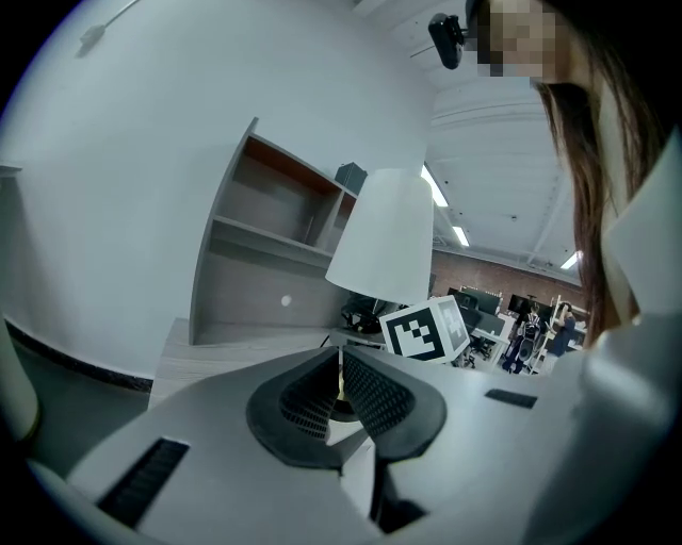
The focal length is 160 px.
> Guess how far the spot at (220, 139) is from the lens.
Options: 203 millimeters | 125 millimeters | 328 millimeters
328 millimeters
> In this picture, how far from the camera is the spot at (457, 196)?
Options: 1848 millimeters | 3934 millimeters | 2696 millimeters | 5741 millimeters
2696 millimeters
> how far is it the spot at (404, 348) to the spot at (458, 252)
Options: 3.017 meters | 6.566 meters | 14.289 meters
6.566 meters
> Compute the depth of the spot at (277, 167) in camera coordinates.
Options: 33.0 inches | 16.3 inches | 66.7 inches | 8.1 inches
16.3 inches
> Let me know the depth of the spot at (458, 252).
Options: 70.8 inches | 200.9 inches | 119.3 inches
200.9 inches
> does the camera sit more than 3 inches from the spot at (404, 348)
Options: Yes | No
Yes
